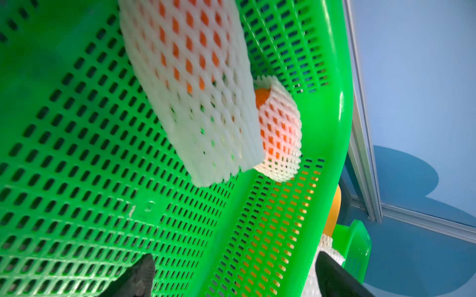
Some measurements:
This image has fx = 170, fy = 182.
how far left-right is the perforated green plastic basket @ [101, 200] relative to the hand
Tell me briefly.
My estimate is 10.1 centimetres to the left.
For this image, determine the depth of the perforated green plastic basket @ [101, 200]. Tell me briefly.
About 12.6 centimetres from the camera.
